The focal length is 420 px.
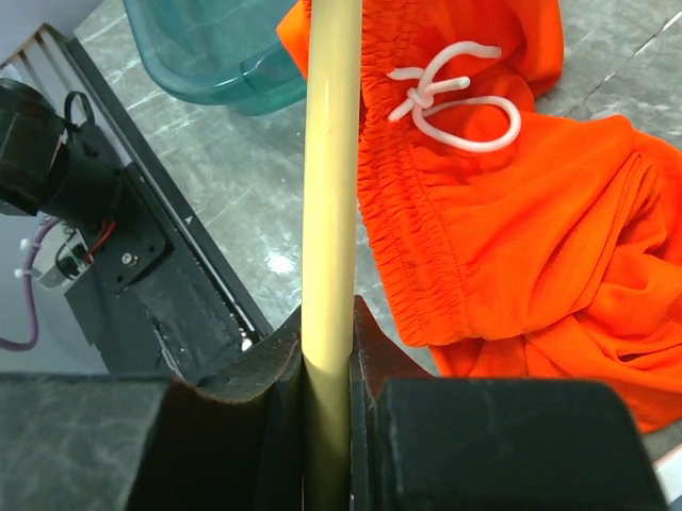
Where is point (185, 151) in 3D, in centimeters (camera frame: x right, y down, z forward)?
(-15.8, -9.8, 40.4)

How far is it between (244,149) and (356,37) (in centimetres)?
31.0

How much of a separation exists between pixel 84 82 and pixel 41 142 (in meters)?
0.23

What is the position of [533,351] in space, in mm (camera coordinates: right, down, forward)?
(102, 55, 231)

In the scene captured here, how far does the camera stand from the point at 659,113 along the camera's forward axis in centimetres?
28.2

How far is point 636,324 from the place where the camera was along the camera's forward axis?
8.05 inches

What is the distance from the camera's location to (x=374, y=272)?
0.31 metres

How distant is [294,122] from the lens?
0.37 m

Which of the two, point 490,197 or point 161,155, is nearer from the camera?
point 490,197

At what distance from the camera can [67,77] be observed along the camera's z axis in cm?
48.9

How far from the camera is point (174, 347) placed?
0.34m

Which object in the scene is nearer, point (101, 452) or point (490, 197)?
point (101, 452)

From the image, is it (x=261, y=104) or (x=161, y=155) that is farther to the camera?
(x=161, y=155)

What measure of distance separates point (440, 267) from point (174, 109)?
0.34 meters

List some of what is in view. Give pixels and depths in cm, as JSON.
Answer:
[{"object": "teal tub", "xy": [214, 54], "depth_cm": 42.5}]

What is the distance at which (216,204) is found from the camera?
37.5 cm

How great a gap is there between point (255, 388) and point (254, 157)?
331mm

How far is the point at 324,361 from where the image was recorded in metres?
0.09
